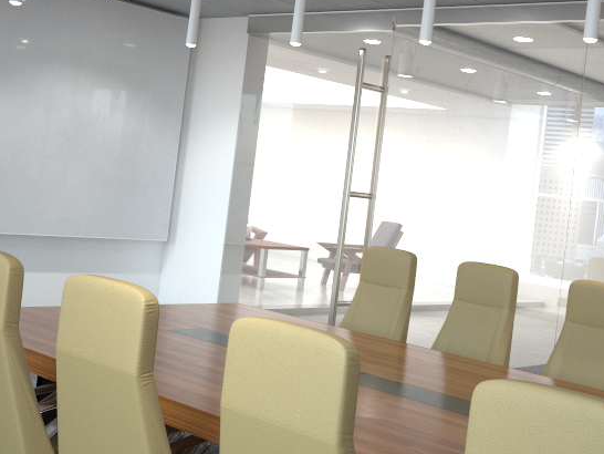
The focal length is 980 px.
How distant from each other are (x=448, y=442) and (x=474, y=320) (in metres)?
2.65

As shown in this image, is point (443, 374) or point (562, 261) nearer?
point (443, 374)

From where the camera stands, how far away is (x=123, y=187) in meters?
10.5

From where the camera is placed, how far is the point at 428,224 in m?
8.72

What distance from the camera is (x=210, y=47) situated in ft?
35.7

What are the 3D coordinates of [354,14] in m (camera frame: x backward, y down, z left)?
(-9.39, -2.05, -0.51)

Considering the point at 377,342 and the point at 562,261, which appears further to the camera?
the point at 562,261

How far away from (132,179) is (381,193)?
9.65 ft

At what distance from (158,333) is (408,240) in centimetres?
395

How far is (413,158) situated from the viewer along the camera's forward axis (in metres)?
8.86

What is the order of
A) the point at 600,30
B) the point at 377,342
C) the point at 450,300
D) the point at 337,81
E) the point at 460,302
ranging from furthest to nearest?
the point at 337,81
the point at 450,300
the point at 600,30
the point at 460,302
the point at 377,342

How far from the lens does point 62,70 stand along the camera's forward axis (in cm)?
979

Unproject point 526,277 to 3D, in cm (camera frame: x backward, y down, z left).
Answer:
(-802, 41, -184)

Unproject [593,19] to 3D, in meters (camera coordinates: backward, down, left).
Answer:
(-4.63, -1.00, -1.41)

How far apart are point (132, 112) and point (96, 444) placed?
24.7ft

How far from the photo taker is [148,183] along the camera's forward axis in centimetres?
1072

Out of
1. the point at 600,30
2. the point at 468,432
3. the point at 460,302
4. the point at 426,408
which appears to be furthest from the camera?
the point at 600,30

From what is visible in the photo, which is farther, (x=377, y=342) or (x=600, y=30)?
(x=600, y=30)

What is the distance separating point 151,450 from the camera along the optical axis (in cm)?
307

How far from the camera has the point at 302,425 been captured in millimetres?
2546

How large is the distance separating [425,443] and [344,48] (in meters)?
6.41

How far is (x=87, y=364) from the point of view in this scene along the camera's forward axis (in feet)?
10.5

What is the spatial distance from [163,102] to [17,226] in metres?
2.12
